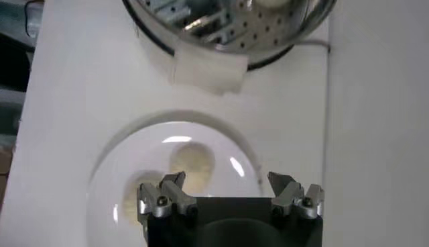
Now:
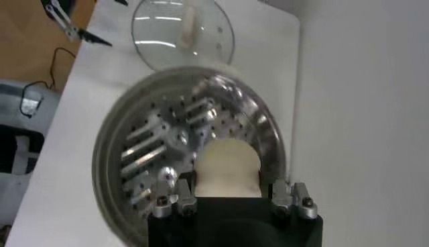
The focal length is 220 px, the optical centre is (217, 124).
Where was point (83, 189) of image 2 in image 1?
[97, 43]
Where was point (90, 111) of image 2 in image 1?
out of view
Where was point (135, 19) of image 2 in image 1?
out of view
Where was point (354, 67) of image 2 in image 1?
out of view
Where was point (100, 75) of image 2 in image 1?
out of view
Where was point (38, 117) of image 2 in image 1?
hidden
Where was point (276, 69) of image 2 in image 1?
out of view
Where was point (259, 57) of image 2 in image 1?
out of view
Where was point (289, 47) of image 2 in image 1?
out of view
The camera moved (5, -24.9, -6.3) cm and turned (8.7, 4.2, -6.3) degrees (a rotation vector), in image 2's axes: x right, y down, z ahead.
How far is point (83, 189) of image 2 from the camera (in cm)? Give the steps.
In image 1: (97, 43)
Lens distortion: small
With the camera's turn undone = (97, 43) rotated by (-8.7, -4.2, 6.3) degrees = (90, 63)
Shift in y = 63 - 189 = -126 px
Pixels from centre = 63 - 124 = -61 px
Depth = (focal length × move down - pixels from centre × move ahead) / shift = (220 × (-24.9) - (-61) × (-6.3)) / (-126) = (-5478 - 384.3) / (-126) = -5862.3 / (-126) = 46.5 cm
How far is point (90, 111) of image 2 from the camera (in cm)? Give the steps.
In image 1: out of view, so can't triangulate
Depth by eye ≈ 49.8 cm
